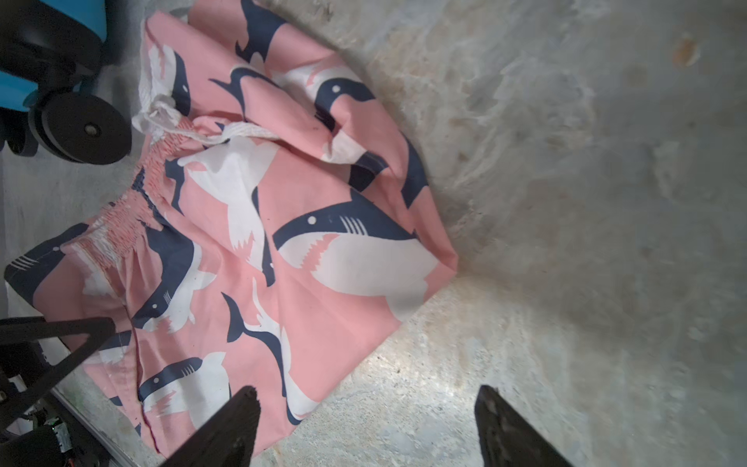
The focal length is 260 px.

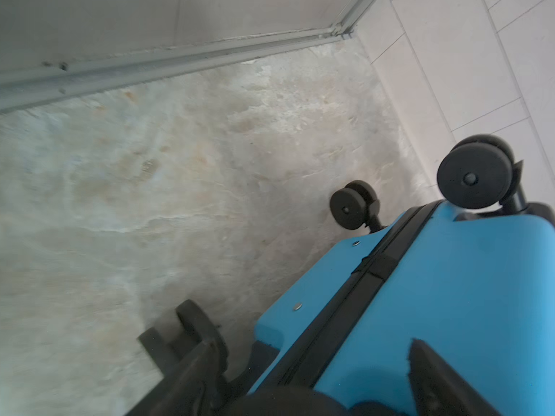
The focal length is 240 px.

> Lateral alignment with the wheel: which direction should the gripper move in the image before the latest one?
Left
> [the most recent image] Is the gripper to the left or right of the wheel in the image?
Left
